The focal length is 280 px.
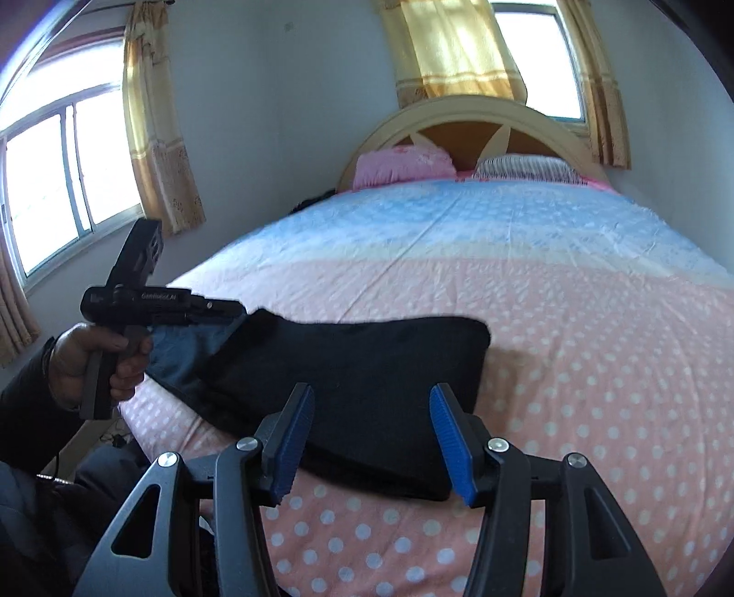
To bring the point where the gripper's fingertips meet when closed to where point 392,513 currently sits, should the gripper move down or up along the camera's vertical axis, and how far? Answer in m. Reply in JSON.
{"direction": "down", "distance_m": 0.076}

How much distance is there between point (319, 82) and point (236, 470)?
2461mm

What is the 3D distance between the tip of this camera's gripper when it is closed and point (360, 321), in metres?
0.193

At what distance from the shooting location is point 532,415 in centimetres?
15.4

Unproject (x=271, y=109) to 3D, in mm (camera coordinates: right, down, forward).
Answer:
(-855, -1798, 1863)

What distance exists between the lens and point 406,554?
10.9 centimetres

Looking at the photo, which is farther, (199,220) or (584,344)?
(199,220)

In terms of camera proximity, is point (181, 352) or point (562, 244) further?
point (562, 244)

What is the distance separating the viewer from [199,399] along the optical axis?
23.8 cm

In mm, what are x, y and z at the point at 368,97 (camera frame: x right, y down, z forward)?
(-9, -1575, 1594)

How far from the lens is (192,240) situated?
1468mm

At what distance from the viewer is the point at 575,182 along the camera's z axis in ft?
3.371

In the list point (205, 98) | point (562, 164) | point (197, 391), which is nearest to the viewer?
point (197, 391)

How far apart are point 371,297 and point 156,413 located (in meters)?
0.309

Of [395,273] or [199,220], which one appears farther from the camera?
[199,220]

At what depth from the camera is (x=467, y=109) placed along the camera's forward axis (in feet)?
4.457

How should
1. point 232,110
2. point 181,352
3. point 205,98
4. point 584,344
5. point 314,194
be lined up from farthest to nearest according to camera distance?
point 314,194 → point 232,110 → point 205,98 → point 181,352 → point 584,344

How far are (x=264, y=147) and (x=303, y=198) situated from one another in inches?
23.08

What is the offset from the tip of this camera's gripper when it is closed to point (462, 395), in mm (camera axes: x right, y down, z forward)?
(55, 12, 32)

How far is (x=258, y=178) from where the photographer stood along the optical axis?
188.1 centimetres

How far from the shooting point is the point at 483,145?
145.6cm

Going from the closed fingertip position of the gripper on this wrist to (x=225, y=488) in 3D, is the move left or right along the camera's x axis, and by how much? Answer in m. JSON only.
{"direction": "left", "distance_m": 0.037}

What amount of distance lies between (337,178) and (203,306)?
2107 millimetres

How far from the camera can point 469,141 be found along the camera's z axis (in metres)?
1.480

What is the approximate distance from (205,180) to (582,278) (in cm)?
200.2

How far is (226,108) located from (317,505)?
2372 millimetres

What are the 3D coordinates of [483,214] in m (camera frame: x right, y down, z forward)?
(0.284, -0.251, 0.631)
